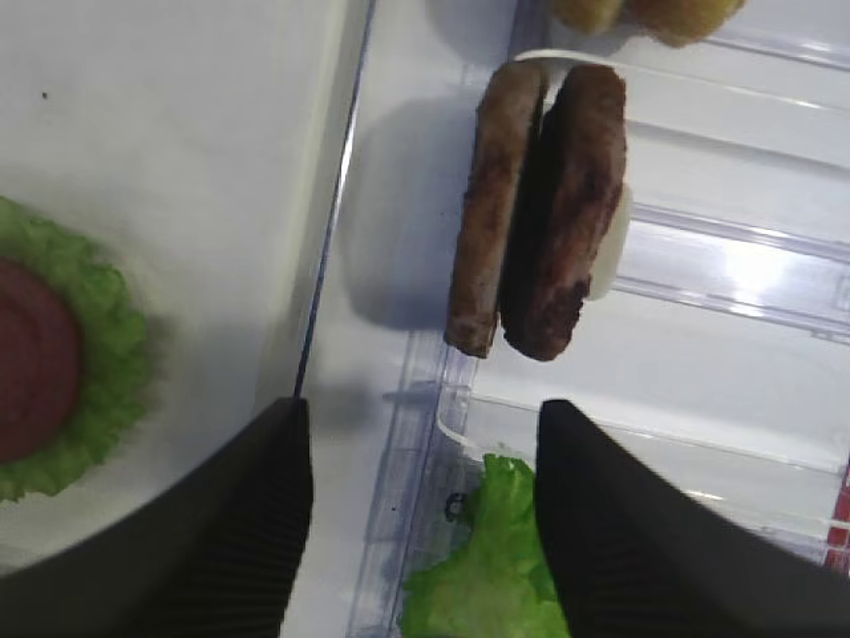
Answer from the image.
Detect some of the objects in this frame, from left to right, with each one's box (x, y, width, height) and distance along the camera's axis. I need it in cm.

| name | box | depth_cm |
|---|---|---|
| green lettuce leaf | [0, 197, 150, 304] | 24.4 |
| brown burger patty | [0, 257, 82, 206] | 23.6 |
| clear plastic container | [349, 0, 501, 638] | 26.1 |
| green lettuce leaf | [400, 456, 168, 182] | 20.7 |
| brown burger patty | [445, 62, 104, 296] | 16.8 |
| brown burger patty | [501, 65, 125, 295] | 16.6 |
| clear plastic container | [525, 0, 325, 70] | 25.0 |

